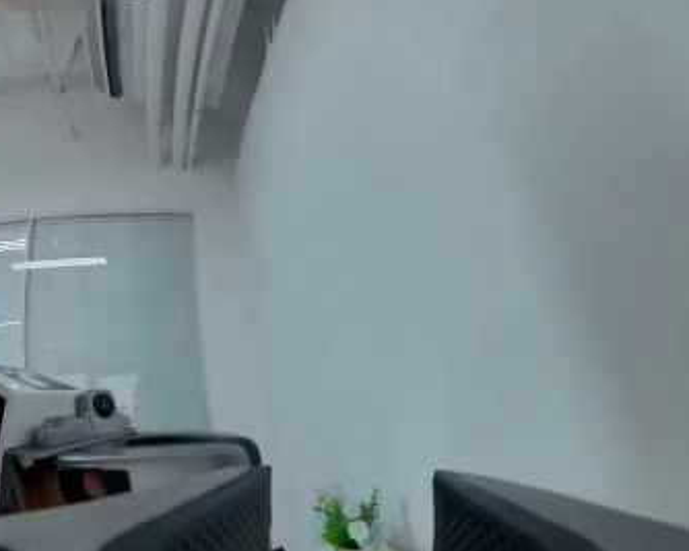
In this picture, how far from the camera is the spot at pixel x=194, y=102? 62.7 inches
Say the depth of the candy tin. The camera can't see the candy tin from here.
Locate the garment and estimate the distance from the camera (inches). I'd need a view that shows the garment, and this one doesn't.
